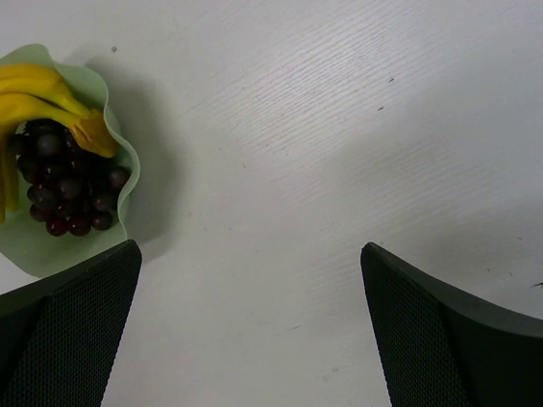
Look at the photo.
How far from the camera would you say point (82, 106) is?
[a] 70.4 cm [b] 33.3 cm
b
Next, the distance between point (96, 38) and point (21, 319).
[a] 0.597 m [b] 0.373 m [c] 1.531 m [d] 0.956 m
b
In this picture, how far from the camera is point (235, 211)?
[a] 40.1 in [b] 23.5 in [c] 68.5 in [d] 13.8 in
d
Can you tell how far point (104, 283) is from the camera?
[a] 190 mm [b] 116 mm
b
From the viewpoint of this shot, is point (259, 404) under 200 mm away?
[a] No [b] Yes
a
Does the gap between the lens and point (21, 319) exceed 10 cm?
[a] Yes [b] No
b
